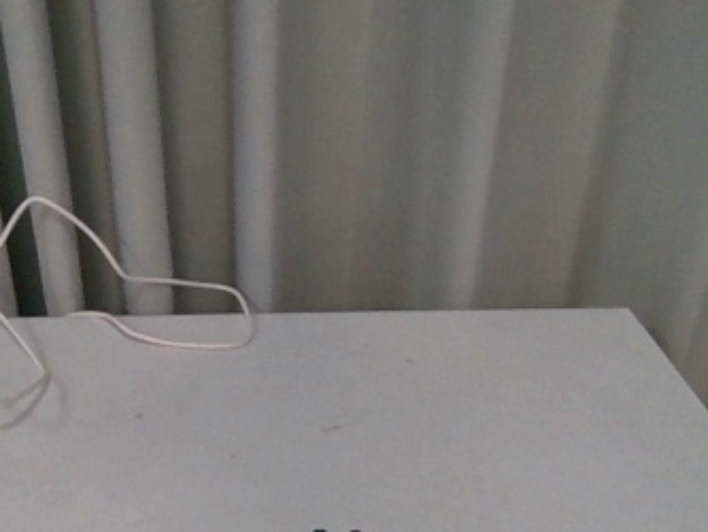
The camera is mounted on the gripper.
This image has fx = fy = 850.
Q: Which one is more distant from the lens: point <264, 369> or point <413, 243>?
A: point <413, 243>
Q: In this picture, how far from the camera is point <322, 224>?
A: 0.57 metres
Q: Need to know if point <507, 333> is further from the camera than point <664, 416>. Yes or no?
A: yes
